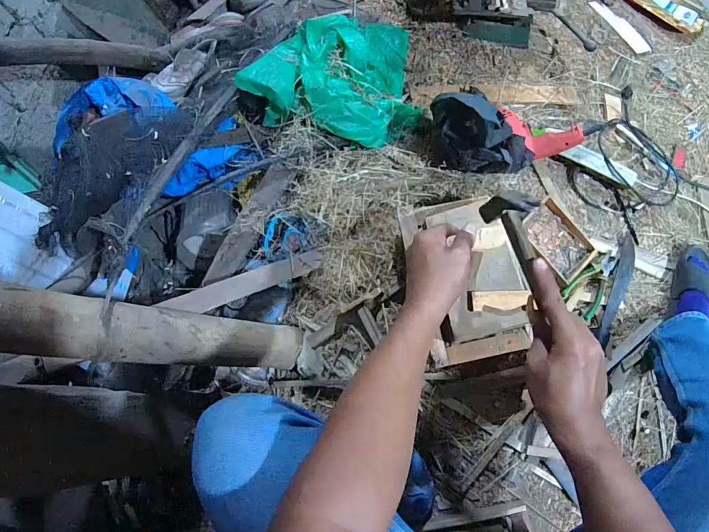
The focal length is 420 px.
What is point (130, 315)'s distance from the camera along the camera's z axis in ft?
1.70

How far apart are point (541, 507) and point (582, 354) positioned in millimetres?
557

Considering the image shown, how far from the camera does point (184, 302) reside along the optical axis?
27.71 inches

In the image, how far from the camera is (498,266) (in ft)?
1.96

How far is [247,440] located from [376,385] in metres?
0.13

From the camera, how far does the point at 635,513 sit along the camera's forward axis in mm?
255

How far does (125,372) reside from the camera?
0.79 m

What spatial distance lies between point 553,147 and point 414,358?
2.038 feet

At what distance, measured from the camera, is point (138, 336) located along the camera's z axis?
1.696 ft

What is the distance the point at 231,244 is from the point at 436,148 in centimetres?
43.5

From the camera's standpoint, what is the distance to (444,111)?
69.1 centimetres

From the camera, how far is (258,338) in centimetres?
71.5

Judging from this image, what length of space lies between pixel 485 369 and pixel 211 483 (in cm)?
57.1

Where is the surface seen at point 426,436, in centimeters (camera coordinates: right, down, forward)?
(12.6, 31.0, 71.4)

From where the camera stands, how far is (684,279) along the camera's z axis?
27.55 inches

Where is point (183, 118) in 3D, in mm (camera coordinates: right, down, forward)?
(-341, -293, 744)

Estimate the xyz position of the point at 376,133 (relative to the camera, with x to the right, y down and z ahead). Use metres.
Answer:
(0.037, -0.267, 0.822)
